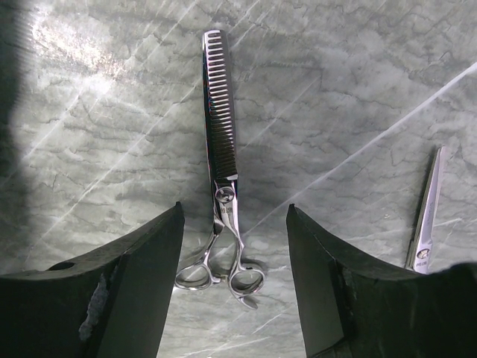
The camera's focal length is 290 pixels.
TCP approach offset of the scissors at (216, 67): 2.0 centimeters
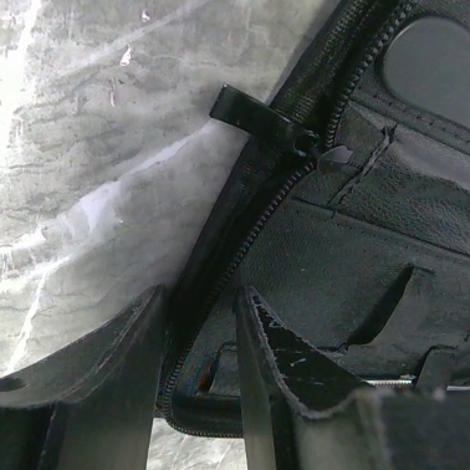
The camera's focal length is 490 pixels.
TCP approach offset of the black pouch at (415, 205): 2.9 centimeters
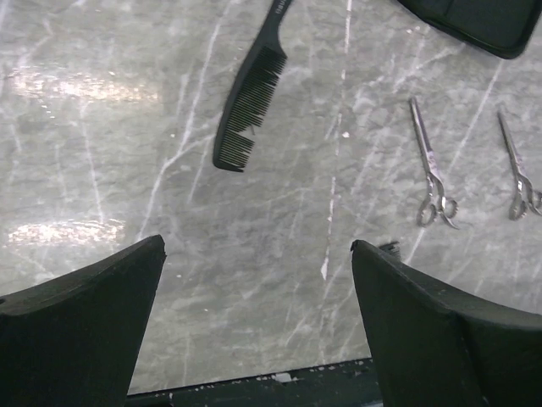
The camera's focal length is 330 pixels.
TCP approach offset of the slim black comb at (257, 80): 18.9 centimeters
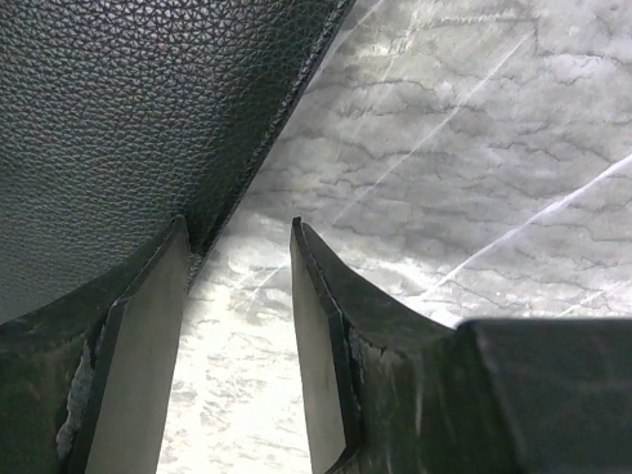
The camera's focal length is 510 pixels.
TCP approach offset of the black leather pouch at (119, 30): 2.4 centimeters
